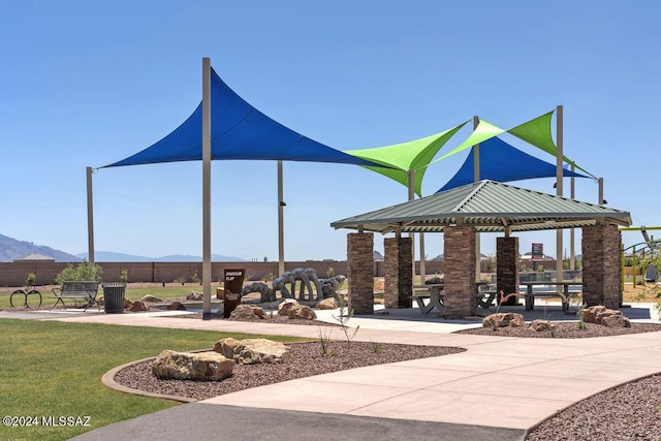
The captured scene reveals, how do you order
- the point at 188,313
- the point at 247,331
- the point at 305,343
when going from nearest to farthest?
the point at 305,343, the point at 247,331, the point at 188,313

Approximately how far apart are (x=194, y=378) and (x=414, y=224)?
16621 millimetres

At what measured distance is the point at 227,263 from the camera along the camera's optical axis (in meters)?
50.7

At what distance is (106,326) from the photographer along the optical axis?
17219 millimetres

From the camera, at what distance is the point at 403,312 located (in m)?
22.3

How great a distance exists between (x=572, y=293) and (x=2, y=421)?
18.8 m

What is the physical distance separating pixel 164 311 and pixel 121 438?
16345mm

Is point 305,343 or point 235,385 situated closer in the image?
point 235,385

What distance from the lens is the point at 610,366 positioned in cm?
1080

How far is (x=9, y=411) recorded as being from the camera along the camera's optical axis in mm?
7863

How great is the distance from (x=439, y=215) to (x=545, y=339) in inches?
221

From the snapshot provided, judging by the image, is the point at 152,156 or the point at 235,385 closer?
the point at 235,385

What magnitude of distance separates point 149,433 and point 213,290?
29.8m

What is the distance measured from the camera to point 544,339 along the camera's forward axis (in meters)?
14.3

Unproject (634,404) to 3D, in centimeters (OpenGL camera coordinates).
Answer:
(296, -179, -808)

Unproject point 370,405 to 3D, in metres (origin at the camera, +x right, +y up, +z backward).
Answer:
(0.38, -1.78, -8.00)

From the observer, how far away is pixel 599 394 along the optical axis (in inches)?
342

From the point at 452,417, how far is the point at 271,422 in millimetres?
1622

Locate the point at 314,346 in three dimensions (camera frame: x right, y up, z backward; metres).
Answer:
(-0.25, -1.98, -13.05)

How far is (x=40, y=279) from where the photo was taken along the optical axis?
44781mm

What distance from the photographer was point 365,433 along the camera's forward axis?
6.81 meters

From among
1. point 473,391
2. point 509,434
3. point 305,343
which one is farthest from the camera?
point 305,343
